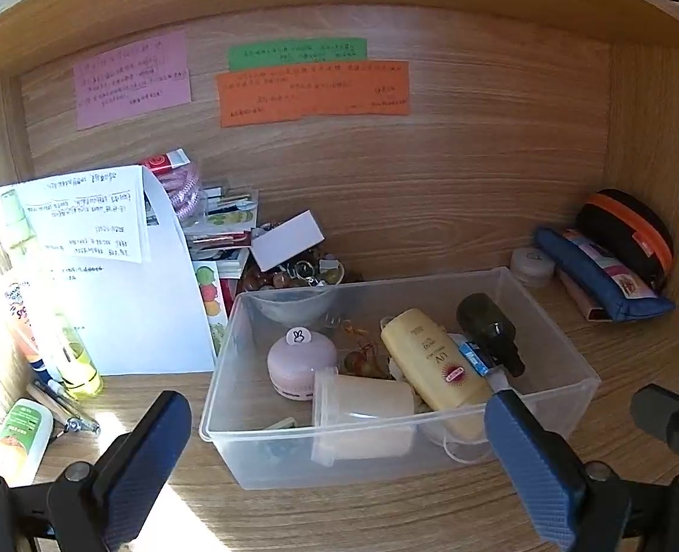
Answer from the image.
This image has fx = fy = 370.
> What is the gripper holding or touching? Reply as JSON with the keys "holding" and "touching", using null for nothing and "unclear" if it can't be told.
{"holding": null, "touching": "unclear"}
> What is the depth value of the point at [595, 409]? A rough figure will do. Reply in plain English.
Relative to the camera, the point at [595, 409] sits at a depth of 25cm.
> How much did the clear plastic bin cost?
The photo doesn't show what the bin cost, so I can't tell.
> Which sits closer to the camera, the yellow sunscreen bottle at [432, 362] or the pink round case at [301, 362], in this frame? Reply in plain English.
Of the pink round case at [301, 362] and the yellow sunscreen bottle at [432, 362], the one nearer the lens is the yellow sunscreen bottle.
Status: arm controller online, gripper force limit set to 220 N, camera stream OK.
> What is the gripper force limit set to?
220 N
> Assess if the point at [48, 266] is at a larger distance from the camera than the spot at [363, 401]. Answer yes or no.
yes
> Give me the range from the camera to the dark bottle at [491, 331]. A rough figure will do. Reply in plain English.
Seen from the camera, the dark bottle at [491, 331] lies at a depth of 30cm.
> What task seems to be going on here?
Possibly handling or tidying items on a shelf.
